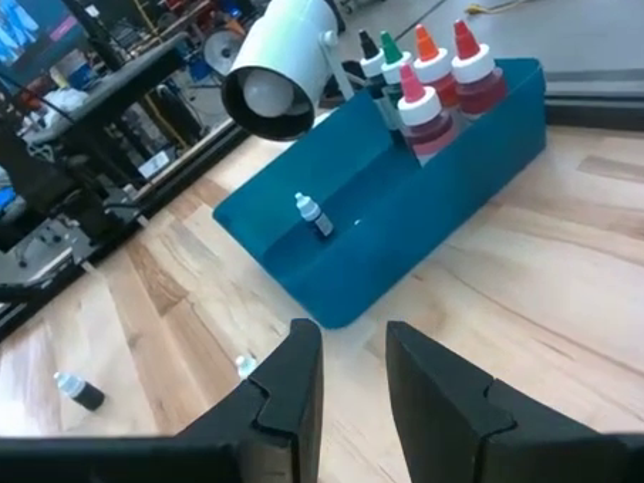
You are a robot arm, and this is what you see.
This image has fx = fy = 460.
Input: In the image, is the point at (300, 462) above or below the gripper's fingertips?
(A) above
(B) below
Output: B
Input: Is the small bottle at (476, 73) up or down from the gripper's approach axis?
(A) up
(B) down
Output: A
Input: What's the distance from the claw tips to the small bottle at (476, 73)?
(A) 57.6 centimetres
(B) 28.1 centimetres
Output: B
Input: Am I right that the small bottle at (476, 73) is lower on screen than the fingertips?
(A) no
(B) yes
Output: A
